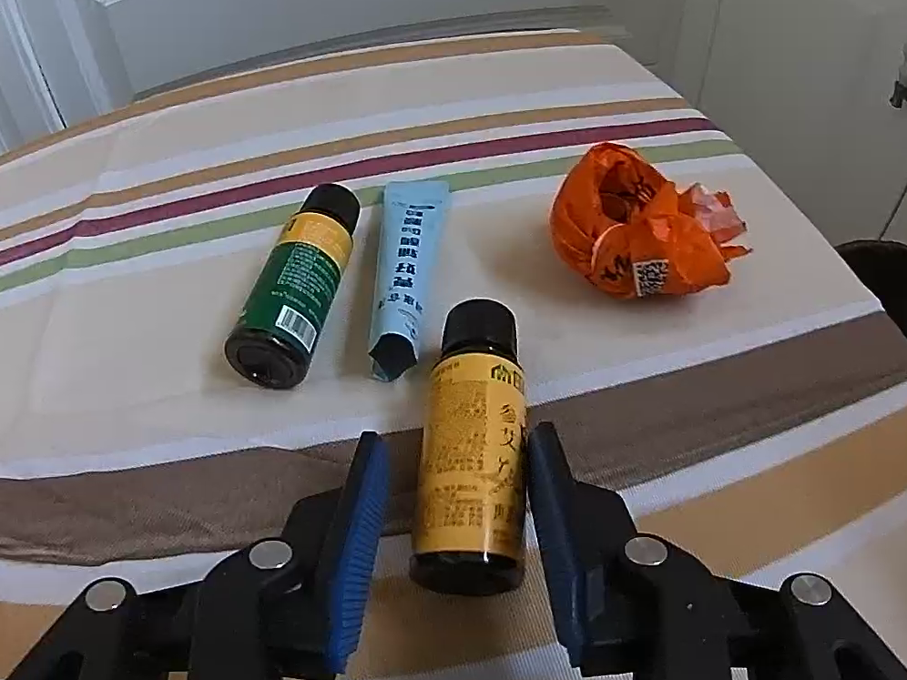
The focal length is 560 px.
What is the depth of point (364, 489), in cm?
9.6
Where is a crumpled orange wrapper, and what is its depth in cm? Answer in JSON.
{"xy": [634, 229], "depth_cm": 14.8}
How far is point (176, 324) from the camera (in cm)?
16.7
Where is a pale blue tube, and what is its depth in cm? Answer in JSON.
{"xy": [406, 277], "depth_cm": 15.6}
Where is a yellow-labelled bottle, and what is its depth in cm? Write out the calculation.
Location: (471, 452)
Edge pixels: (422, 445), (525, 450)
Size in the image = √((525 − 422)² + (450 − 445)²) = 103 px
Actual size ≈ 2.2 cm
Depth = focal length × actual size / size in the image = 560 × 2.2 / 103 = 12.0 cm
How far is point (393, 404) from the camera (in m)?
0.15
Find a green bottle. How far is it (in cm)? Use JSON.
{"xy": [292, 289], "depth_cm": 14.7}
